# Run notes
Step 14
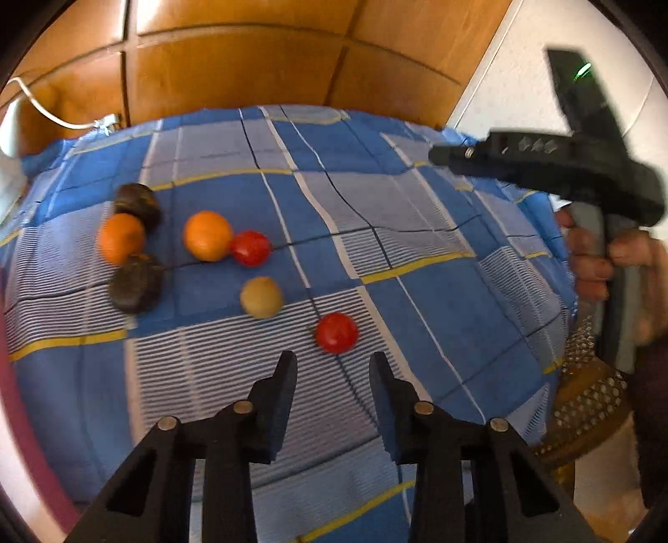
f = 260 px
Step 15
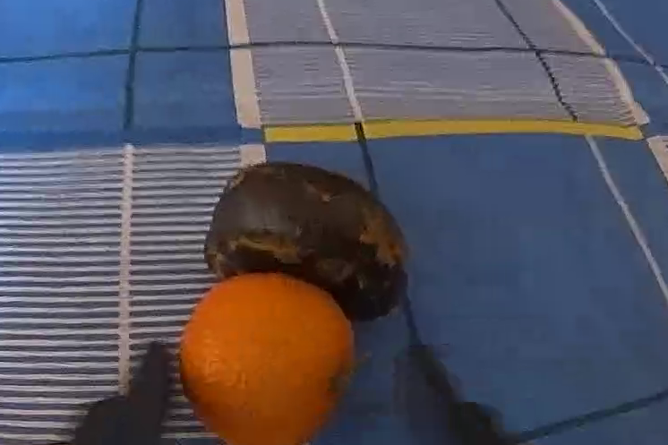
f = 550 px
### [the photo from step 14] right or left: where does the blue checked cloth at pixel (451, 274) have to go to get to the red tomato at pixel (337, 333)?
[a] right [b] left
b

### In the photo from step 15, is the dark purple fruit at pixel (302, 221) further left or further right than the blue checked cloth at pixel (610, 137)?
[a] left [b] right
a

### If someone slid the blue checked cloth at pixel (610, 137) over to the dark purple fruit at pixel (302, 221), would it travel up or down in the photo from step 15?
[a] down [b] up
a

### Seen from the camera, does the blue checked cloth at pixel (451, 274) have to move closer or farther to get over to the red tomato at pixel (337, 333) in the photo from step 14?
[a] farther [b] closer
b

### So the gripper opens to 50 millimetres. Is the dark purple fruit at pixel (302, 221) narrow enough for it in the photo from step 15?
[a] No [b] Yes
b

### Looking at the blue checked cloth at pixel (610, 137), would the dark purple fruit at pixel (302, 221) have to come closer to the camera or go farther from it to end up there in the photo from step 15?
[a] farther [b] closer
a

